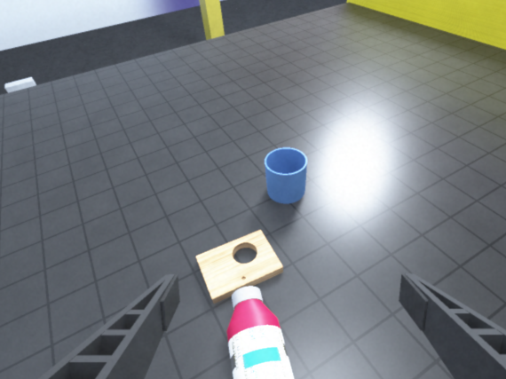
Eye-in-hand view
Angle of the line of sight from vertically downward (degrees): 46
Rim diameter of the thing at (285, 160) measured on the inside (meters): 0.053
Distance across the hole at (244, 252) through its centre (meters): 0.031
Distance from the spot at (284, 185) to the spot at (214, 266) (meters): 0.138
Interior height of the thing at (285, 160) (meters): 0.050
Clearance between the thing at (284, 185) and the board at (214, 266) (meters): 0.060
